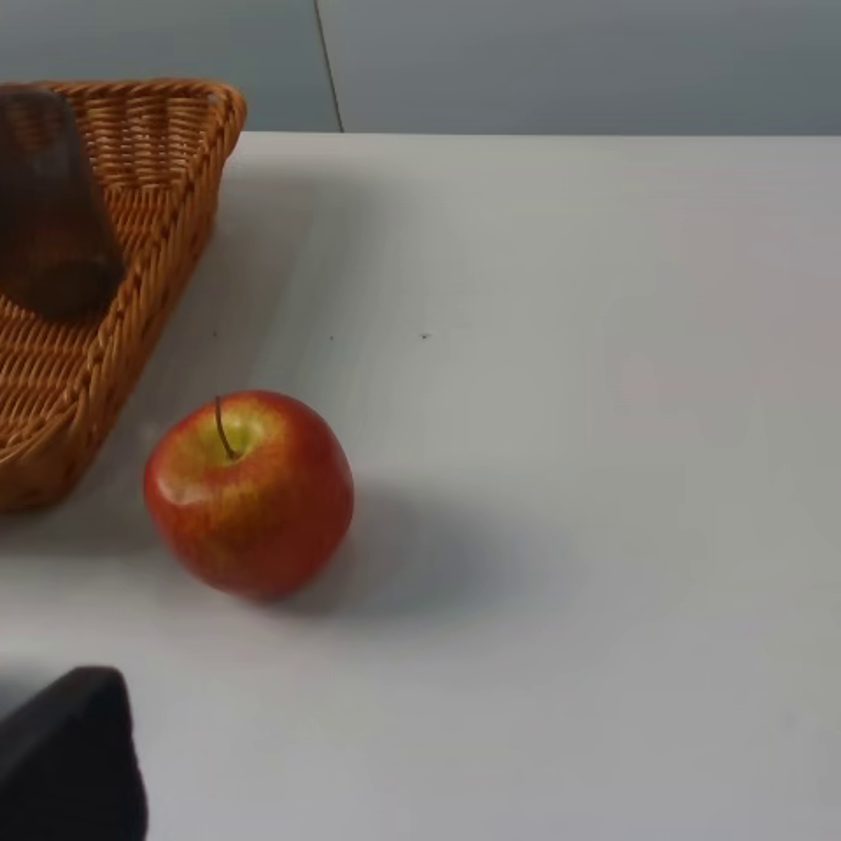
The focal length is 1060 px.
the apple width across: 7.7 cm.
